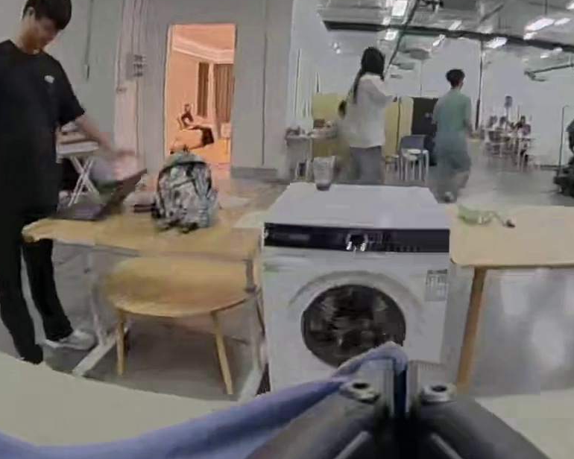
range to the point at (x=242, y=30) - 19.3 feet.
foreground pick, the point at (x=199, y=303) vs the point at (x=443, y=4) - The point at (x=199, y=303).
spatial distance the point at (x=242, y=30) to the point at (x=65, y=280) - 15.0 feet.
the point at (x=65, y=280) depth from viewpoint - 9.3 feet.
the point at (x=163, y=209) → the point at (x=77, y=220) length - 1.3 feet.
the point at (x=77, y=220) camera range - 5.4 feet.
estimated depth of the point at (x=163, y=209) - 5.3 feet.
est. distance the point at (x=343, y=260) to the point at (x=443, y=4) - 24.8 feet.
